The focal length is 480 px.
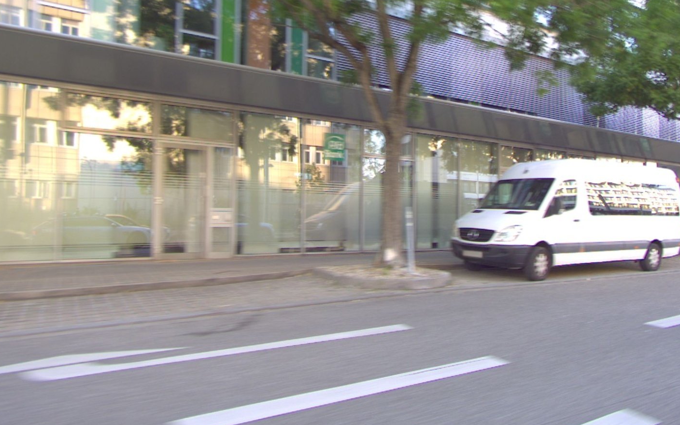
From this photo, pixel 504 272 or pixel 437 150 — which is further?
pixel 437 150

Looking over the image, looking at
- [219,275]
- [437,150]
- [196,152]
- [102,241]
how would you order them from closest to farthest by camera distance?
[219,275], [102,241], [196,152], [437,150]

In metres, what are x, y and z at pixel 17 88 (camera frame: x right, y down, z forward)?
(-6.56, -2.42, 9.68)

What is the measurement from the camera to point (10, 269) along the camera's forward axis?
876 cm

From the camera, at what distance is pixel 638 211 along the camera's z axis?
38.1ft

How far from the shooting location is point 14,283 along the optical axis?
24.1 feet

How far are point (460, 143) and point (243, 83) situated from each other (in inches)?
315

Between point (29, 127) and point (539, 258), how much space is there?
35.7ft

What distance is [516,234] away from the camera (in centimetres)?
949

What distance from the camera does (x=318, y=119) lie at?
13.1m

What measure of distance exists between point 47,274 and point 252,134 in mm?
5634

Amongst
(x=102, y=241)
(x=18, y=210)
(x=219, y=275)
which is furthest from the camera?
(x=102, y=241)

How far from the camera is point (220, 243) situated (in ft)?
38.6

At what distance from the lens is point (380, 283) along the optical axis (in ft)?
26.4

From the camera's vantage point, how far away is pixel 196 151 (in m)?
11.2

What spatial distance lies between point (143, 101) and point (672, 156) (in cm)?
2214

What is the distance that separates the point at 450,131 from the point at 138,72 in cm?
944

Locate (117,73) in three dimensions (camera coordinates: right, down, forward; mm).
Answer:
(-4519, -2713, 9648)

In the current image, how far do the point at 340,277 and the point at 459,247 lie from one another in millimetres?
3290

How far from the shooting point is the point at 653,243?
12226 millimetres

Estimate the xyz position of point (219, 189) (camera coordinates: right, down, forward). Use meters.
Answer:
(-2.94, -0.55, 11.60)

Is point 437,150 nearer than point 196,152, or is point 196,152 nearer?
point 196,152
